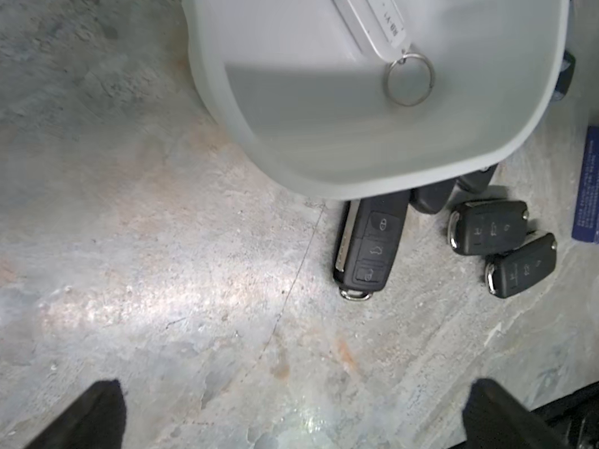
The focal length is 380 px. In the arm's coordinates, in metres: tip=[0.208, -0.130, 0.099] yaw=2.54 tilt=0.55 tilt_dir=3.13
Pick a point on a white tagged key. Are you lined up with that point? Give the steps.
White tagged key: at (373, 6)
Going straight down, the gripper lands at: (201, 264)
Error right in the picture ≈ 0.084 m
Error up in the picture ≈ 0.111 m
Picture right, in the arm's axes = (cos(yaw), sin(yaw)) = (cos(2.54), sin(2.54)) = (-0.824, 0.566)
Picture up, in the arm's axes = (-sin(yaw), cos(yaw)) = (-0.566, -0.824)
Move = error right × picture right + error up × picture up = 0.084 × (-0.824, 0.566) + 0.111 × (-0.566, -0.824) = (-0.132, -0.044) m
Goal = tip + move = (0.208, -0.130) + (-0.132, -0.044) = (0.076, -0.174) m
Distance to move = √((-0.132)² + (-0.044)²) = 0.139 m
Lined up (within 0.02 m)? 0.139 ≥ 0.02, so no
